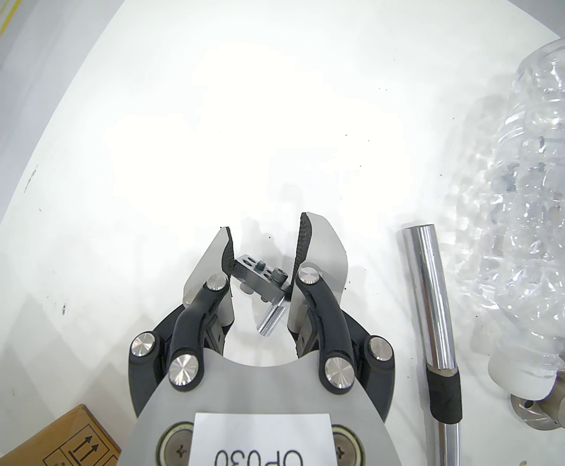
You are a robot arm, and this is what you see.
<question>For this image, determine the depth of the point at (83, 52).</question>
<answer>approximately 1021 mm</answer>
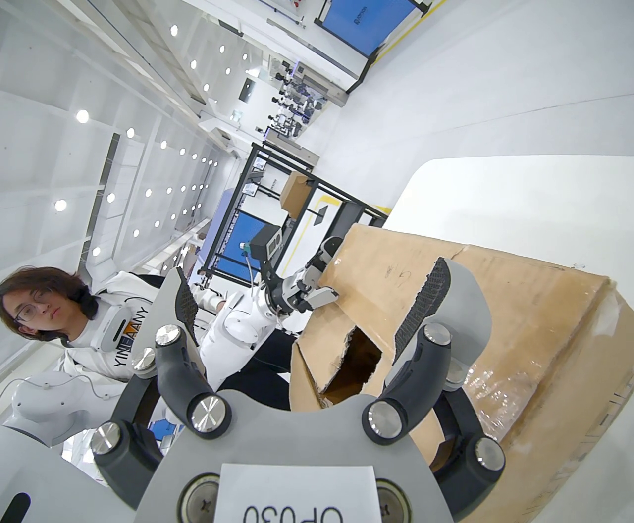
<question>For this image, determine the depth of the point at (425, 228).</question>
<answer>approximately 465 mm</answer>
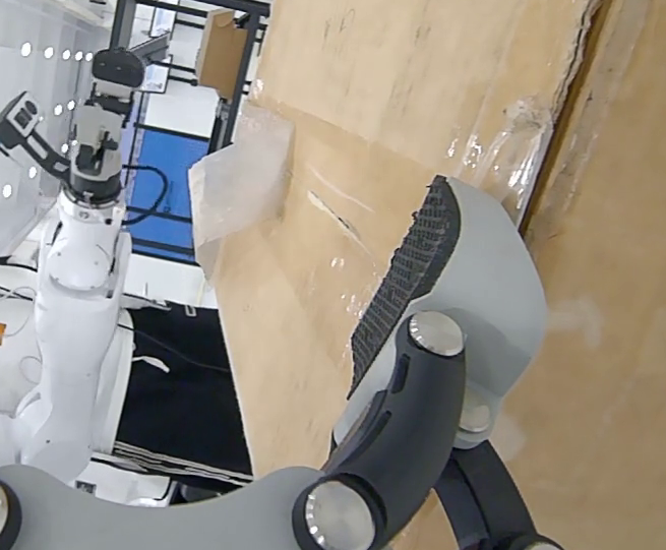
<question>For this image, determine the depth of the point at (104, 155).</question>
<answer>approximately 451 mm</answer>
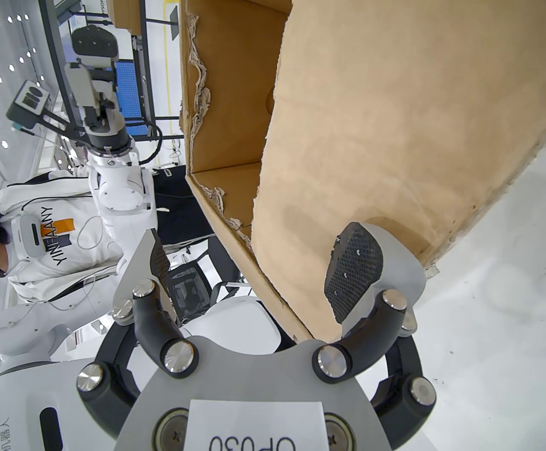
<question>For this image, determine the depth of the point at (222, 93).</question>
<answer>approximately 269 mm</answer>
